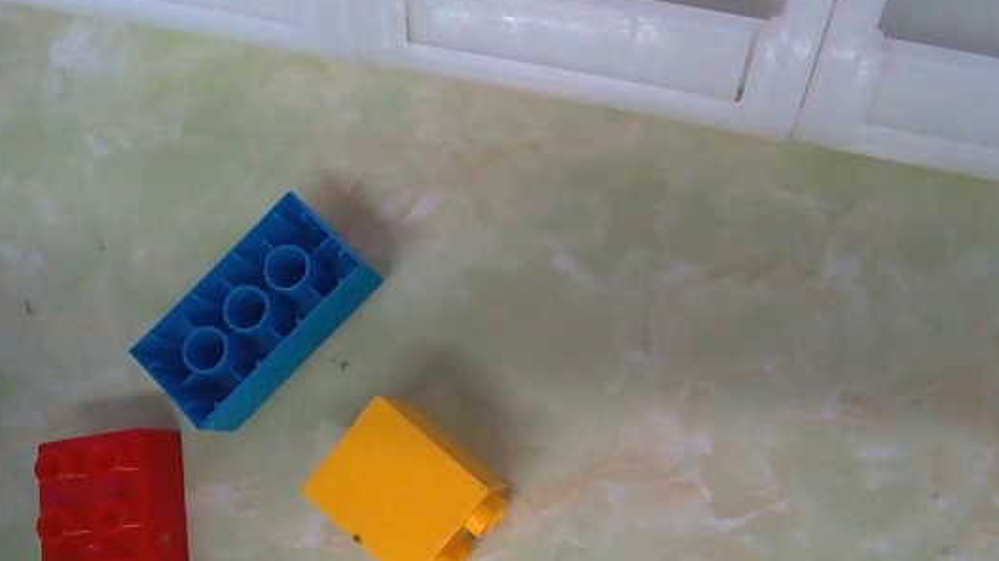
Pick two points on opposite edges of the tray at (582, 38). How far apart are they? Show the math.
Real size ~ 12.0 cm
Edges: (357, 17), (825, 17)
Size in pixels = 825 - 357 = 468 px
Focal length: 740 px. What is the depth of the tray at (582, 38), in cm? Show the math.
Distance from the camera = focal length * real size / size in pixels = 740 * 12.0 / 468 = 19.0 cm
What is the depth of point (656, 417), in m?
0.215
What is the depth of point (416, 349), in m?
0.223
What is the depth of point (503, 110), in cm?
23.1
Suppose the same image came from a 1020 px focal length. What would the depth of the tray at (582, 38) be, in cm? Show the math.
Distance from the camera = focal length * real size / size in pixels = 1020 * 12.0 / 468 = 26.2 cm
